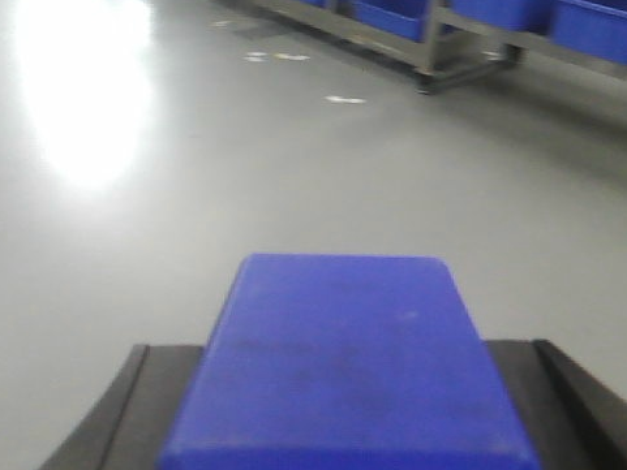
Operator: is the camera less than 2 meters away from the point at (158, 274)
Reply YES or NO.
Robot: YES
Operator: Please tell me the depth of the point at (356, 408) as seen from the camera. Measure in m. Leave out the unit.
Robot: 0.08
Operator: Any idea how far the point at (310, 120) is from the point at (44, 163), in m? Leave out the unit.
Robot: 1.11
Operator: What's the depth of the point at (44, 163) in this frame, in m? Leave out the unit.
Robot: 2.03
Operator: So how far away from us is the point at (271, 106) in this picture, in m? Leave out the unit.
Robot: 2.76
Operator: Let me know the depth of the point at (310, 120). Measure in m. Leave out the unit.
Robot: 2.74
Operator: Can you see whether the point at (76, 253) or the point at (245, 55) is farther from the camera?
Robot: point at (245, 55)
